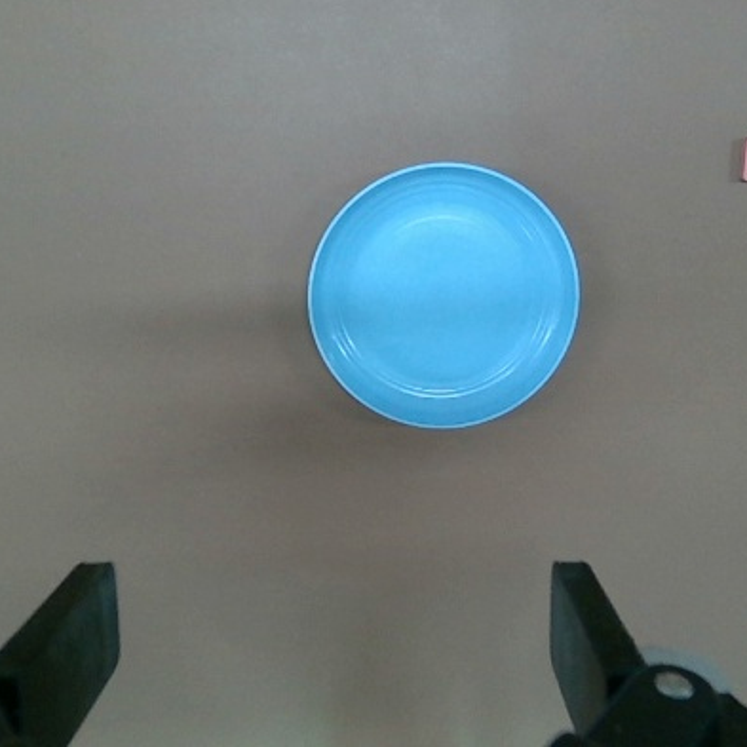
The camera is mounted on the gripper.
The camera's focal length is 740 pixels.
What forward distance along the approach axis separates the fingertips from the blue plate at <443, 295>? Answer: approximately 393 mm
Is the blue plate at <443, 295> positioned to the left or right of the gripper in this frame? Answer: right
Find the gripper-frame vertical offset from the pointing axis to the blue plate at <443, 295>. Answer: up 31 mm
